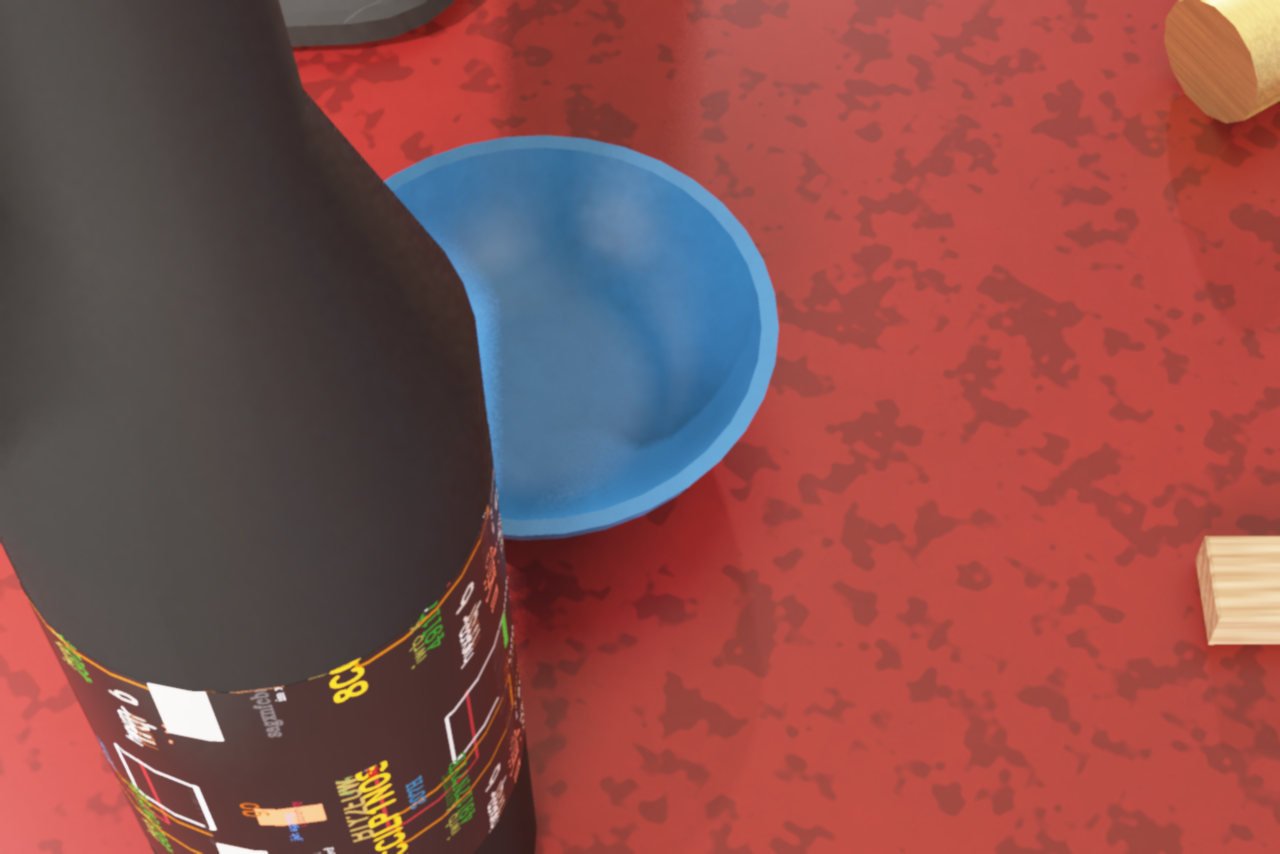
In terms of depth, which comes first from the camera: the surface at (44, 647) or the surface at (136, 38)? surface at (136, 38)
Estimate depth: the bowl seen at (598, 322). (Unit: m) 0.425
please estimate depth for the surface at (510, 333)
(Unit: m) 0.423
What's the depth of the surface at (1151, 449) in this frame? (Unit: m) 0.413
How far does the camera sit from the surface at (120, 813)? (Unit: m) 0.376
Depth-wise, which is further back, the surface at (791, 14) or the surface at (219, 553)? surface at (791, 14)
